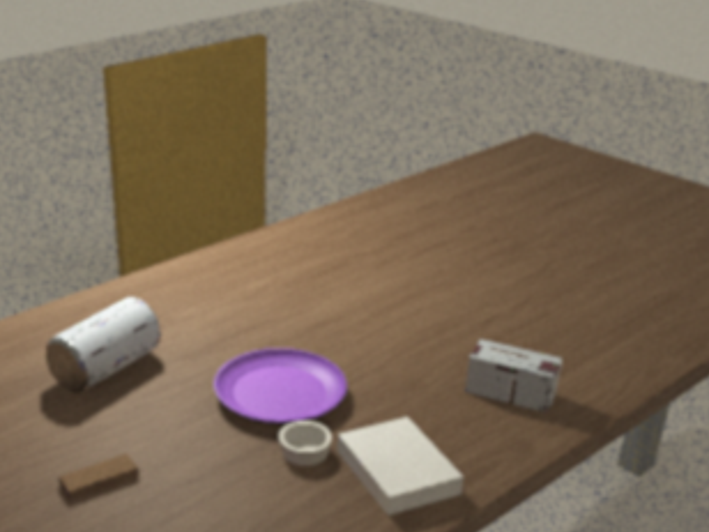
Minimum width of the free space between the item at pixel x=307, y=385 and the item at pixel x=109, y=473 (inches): 5 inches
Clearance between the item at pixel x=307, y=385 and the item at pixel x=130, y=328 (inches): 3 inches
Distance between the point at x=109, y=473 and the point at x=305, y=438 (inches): 8 inches
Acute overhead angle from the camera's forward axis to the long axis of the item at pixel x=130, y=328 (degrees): 32 degrees
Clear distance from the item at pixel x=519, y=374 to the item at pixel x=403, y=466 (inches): 4 inches
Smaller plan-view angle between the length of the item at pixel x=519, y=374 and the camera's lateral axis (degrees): 22 degrees
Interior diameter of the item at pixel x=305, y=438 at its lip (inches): 2 inches
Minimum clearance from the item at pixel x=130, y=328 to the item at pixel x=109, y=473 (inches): 5 inches
